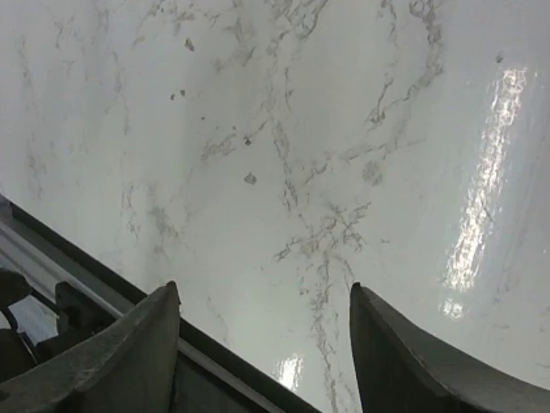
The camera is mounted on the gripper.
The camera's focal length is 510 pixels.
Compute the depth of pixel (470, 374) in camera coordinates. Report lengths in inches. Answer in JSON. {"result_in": 3.3}
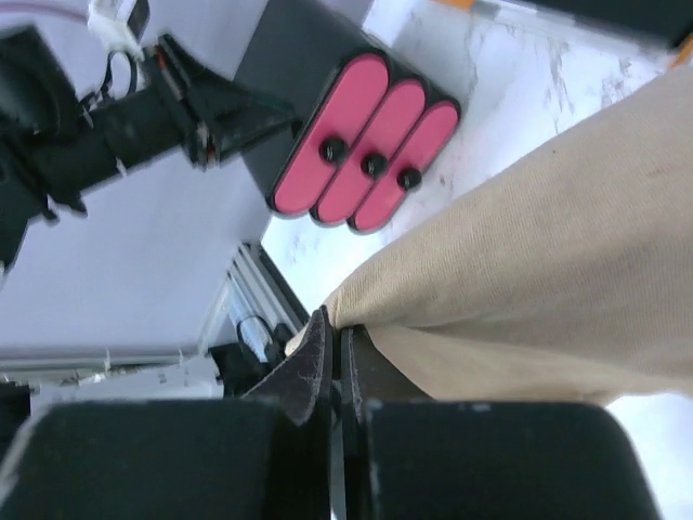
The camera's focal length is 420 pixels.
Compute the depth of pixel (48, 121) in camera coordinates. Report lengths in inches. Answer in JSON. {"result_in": 11.8}
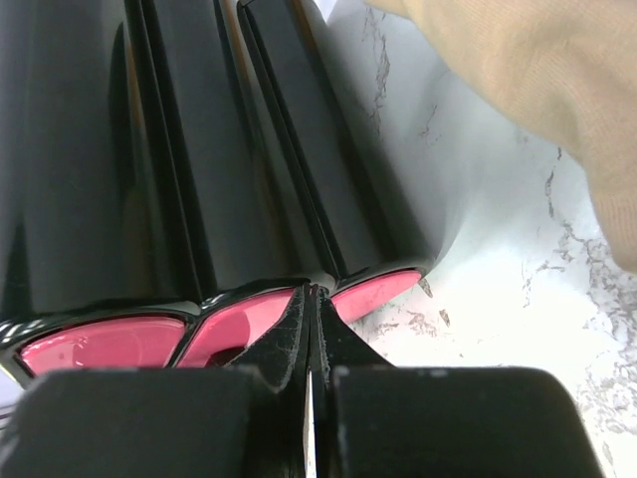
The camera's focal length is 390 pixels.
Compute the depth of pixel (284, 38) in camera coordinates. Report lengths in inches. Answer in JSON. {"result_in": 7.9}
